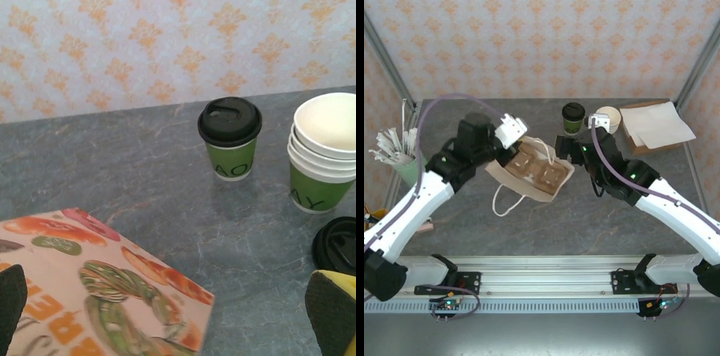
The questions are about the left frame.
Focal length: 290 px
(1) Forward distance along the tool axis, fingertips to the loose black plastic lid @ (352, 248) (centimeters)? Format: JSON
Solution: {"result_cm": 20.9}
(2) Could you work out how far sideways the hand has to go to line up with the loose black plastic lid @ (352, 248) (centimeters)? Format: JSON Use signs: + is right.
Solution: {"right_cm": 23.6}
